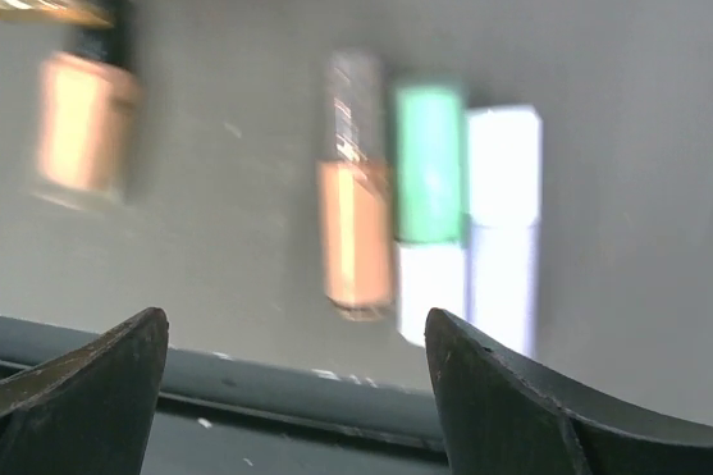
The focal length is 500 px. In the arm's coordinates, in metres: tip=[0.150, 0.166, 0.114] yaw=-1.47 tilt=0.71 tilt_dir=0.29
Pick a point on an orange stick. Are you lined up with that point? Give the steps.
Orange stick: at (357, 233)
Where the gripper would land if it went straight down: (325, 264)
Gap right in the image ≈ 0.015 m
Gap up in the image ≈ 0.015 m
Image right, in the arm's axes = (cos(yaw), sin(yaw)) = (cos(-1.47), sin(-1.47)) = (0.101, -0.995)
Image up, in the arm's axes = (-sin(yaw), cos(yaw)) = (0.995, 0.101)
Move = gap right · image right + gap up · image up = 0.015 · (0.101, -0.995) + 0.015 · (0.995, 0.101) = (0.016, -0.013) m
Target = tip + move = (0.150, 0.166) + (0.016, -0.013) = (0.166, 0.153) m
Length of the move = √(0.016² + (-0.013)²) = 0.021 m
Lined up (within 0.02 m)? 0.021 ≥ 0.02, so no
